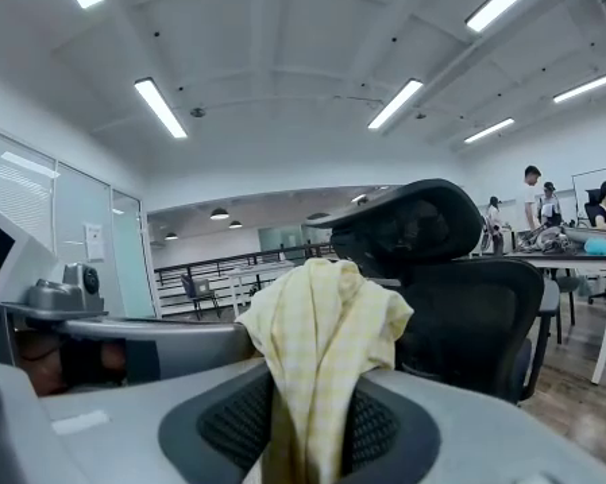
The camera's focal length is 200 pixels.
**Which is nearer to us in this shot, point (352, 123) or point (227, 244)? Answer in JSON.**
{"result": "point (352, 123)"}

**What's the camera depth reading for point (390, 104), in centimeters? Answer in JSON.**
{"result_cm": 250}

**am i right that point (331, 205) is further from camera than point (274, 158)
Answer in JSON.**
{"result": true}

